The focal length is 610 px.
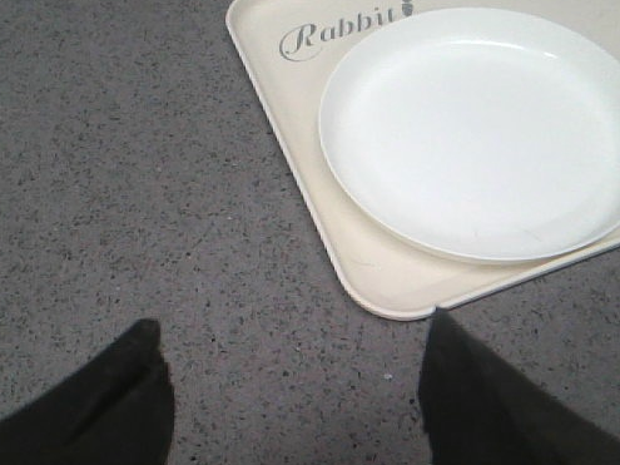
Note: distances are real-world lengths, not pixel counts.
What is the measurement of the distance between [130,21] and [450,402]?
40.3cm

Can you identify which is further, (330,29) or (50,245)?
(330,29)

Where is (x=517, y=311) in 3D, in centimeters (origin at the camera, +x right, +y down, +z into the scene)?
(10.2, 3.9, 30.5)

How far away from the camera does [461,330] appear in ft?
0.354

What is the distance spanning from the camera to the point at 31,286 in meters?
0.325

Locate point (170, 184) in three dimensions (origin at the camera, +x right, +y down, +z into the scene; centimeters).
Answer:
(-8.1, -2.8, 35.6)

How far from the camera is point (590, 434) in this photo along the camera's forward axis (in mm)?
79

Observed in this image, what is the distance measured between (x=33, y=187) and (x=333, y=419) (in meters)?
0.220

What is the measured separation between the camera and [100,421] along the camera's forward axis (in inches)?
3.28

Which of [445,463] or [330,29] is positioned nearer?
[445,463]

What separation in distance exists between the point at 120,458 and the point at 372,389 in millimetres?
210

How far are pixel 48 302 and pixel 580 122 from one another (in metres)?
0.314

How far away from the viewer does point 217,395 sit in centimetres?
29.0

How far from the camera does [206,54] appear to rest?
16.24 inches

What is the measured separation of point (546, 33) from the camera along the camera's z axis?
15.33 inches

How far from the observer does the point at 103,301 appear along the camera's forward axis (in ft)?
1.044

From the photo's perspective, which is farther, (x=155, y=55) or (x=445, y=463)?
(x=155, y=55)

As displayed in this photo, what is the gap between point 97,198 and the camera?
1.158 ft

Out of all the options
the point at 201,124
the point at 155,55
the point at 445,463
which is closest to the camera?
the point at 445,463

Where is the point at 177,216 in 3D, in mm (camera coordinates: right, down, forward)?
(-75, -9, 344)

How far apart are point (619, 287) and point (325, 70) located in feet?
0.702

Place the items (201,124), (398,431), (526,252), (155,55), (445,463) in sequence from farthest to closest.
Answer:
(155,55) > (201,124) > (526,252) > (398,431) > (445,463)

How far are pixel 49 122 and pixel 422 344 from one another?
0.874ft
